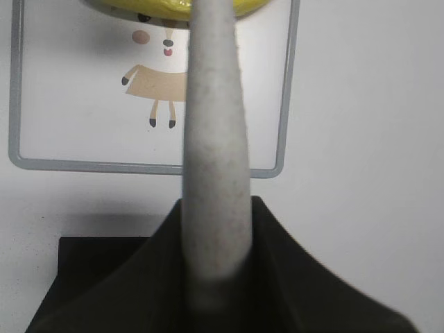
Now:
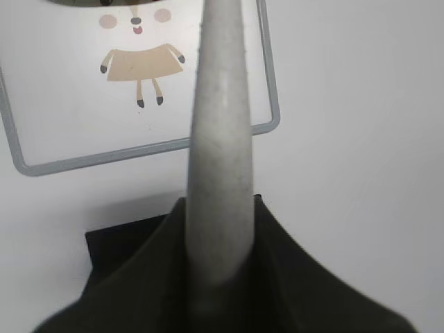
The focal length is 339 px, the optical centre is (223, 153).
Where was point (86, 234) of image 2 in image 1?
[60, 238]
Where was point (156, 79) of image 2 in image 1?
[173, 103]
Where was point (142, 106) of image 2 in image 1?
[153, 125]
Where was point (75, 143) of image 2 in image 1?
[76, 146]
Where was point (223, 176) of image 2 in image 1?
moved
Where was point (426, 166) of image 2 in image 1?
[408, 246]
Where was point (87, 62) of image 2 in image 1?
[110, 70]
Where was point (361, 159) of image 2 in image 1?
[349, 225]
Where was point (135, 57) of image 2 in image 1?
[158, 77]
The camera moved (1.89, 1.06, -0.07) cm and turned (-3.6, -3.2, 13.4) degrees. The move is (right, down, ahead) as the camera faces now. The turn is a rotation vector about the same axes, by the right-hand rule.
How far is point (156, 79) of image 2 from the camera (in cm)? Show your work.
Same point in image 1: (173, 103)
Lens distortion: small
Without the rotation = (173, 103) rotated by (3.6, 3.2, -13.4) degrees = (179, 93)
Disparity in x = 179 − 156 = 23 px
Pixels from centre = 179 − 223 = -44 px
Depth = (focal length × move right − pixels from centre × move ahead) ÷ disparity = (339 × 1.89 − (-44) × (-0.07)) ÷ 23 = (640.71 − 3.08) ÷ 23 = 637.63 ÷ 23 = 27.7 cm
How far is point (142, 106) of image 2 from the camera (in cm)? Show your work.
Same point in image 1: (153, 125)
Lens distortion: small
Without the rotation = (153, 125) rotated by (3.6, 3.2, -13.4) degrees = (165, 119)
Disparity in x = 165 − 142 = 23 px
Pixels from centre = 165 − 223 = -58 px
Depth = (focal length × move right − pixels from centre × move ahead) ÷ disparity = (339 × 1.89 − (-58) × (-0.07)) ÷ 23 = (640.71 − 4.06) ÷ 23 = 636.65 ÷ 23 = 27.7 cm
